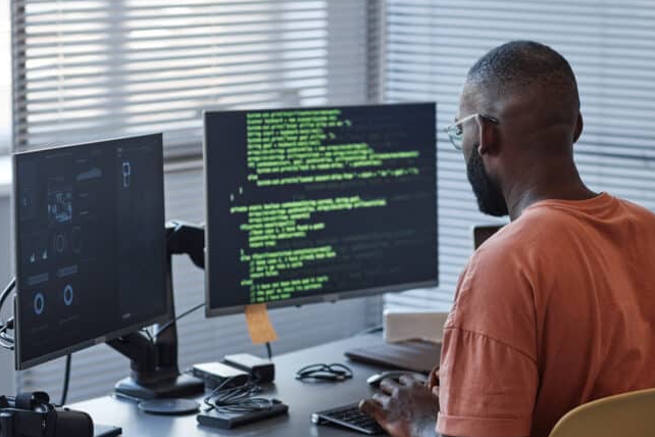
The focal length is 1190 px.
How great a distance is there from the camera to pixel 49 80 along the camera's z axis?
3.06m

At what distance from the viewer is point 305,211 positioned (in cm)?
265

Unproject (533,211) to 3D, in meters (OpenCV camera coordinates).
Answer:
(0.33, -0.01, 1.93)

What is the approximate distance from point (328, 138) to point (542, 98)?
0.76 meters

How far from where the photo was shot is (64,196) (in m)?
2.17

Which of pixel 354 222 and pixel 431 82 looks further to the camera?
pixel 431 82

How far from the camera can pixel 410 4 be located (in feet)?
12.6

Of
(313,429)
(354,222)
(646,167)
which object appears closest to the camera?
(313,429)

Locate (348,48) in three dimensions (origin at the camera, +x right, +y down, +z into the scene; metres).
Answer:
(0.07, -0.55, 3.85)

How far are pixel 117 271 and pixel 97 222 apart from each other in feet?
0.40

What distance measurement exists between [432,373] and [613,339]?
509mm

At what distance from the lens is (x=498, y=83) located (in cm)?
203

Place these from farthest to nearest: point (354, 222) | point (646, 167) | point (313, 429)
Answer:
point (646, 167)
point (354, 222)
point (313, 429)

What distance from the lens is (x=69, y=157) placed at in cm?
217

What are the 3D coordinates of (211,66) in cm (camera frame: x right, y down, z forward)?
(-34, -44, 346)

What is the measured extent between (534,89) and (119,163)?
0.82 m

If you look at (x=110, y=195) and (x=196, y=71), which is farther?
(x=196, y=71)

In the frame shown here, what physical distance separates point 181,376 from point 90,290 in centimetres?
37

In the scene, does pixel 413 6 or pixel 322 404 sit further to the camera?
pixel 413 6

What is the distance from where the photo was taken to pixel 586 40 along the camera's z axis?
135 inches

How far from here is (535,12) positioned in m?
3.52

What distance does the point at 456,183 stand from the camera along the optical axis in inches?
147

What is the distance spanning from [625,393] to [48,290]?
3.36 feet
